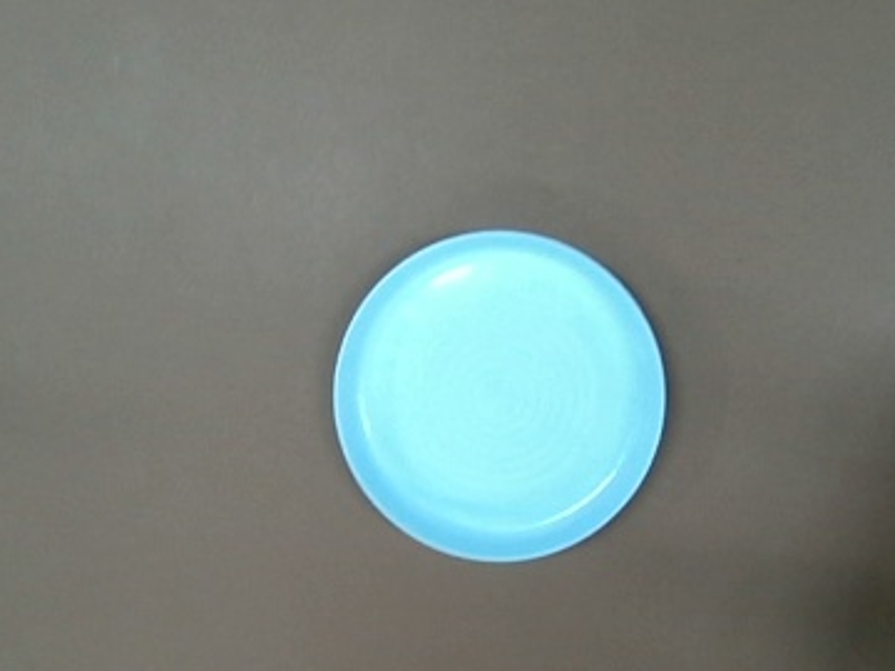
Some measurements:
the light blue plate measured width:
18.4 cm
